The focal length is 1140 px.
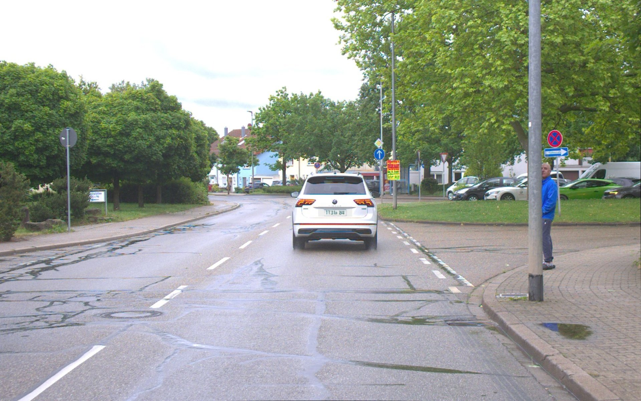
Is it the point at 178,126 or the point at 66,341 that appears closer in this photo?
the point at 66,341

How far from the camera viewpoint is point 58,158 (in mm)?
42507

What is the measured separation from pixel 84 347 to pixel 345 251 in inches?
542

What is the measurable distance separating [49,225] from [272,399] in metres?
25.9

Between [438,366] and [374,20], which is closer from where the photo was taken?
[438,366]

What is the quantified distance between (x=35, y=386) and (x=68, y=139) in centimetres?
3461

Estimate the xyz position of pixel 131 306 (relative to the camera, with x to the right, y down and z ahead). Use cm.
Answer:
(-226, 132, 1381)

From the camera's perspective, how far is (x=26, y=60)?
43195mm

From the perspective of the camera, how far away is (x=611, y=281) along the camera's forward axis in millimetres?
15730

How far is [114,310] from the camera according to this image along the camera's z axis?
13.4m

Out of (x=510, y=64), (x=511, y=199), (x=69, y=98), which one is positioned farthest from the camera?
(x=511, y=199)

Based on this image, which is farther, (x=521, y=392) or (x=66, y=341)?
(x=66, y=341)

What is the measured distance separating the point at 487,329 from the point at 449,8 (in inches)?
1389

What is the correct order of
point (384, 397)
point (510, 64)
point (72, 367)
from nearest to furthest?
1. point (384, 397)
2. point (72, 367)
3. point (510, 64)

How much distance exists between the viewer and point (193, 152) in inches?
2057

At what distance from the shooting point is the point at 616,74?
131 ft

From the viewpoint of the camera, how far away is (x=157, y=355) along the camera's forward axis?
32.9 ft

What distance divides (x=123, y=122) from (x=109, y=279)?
107ft

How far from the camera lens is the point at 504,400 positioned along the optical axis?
7970mm

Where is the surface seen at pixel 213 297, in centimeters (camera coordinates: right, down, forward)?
(-135, 129, 1467)

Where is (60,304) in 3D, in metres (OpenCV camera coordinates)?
(-3.16, 1.31, 14.01)

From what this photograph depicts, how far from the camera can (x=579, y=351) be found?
9.72 m

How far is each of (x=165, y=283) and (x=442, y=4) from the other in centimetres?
2929
